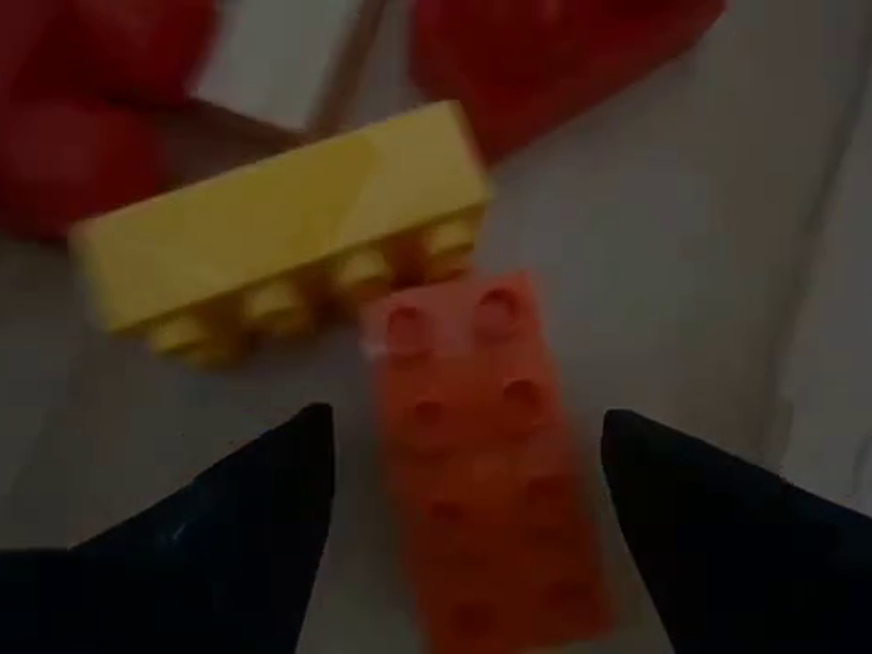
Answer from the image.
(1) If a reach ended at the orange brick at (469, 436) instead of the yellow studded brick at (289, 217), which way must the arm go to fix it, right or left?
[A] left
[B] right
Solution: A
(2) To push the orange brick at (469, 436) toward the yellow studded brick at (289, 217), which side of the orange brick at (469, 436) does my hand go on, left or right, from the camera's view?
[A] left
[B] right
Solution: B
